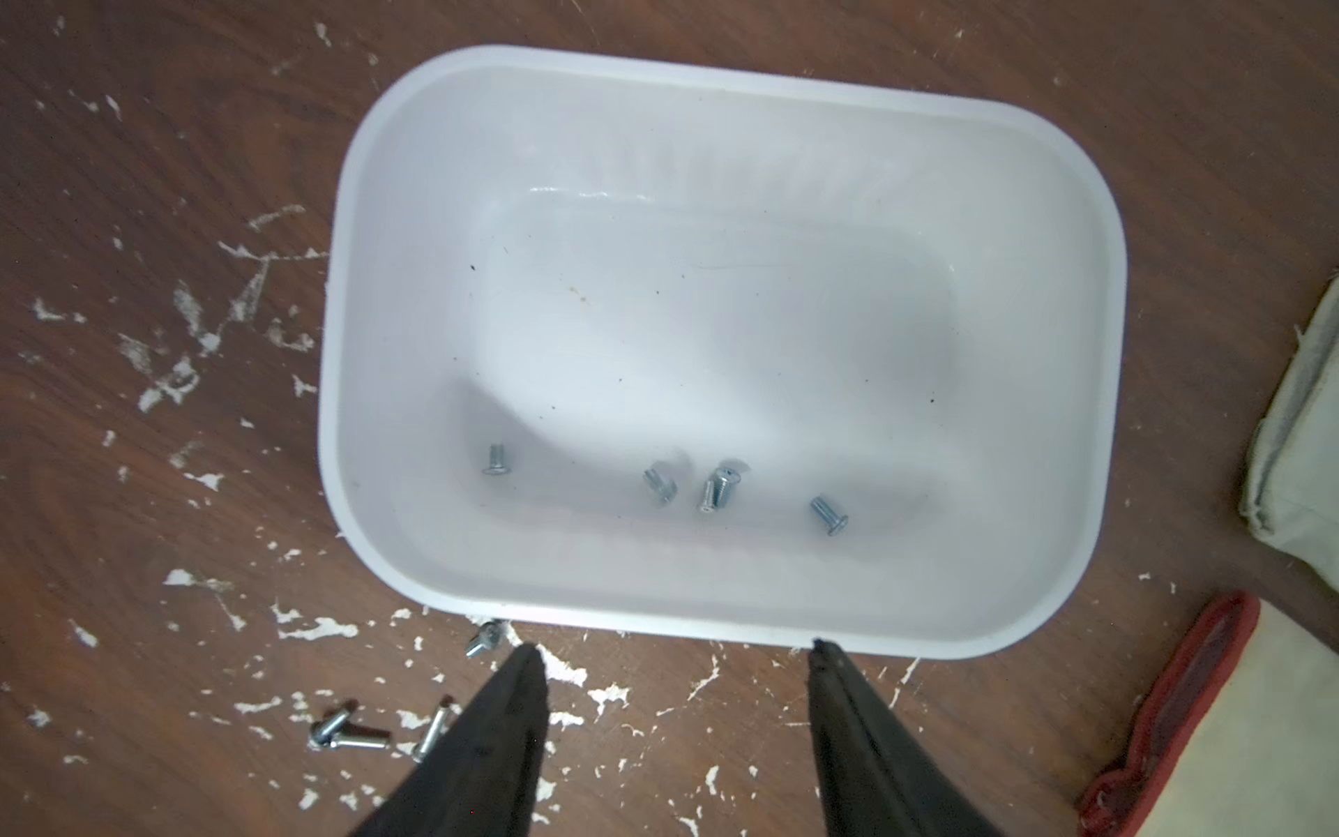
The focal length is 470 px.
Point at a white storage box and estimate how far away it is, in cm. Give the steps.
Pixel: (723, 629)
Endpoints: (324, 316), (1118, 395)
Span in the image = √((1118 − 324)² + (395 − 316)²) = 798 px
Real span ≈ 24.5 cm
Depth = focal length × real span ÷ span in the image = 470 × 24.5 ÷ 798 = 14.4 cm
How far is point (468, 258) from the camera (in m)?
0.19
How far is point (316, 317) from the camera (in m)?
0.21
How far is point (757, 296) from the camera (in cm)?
20.6
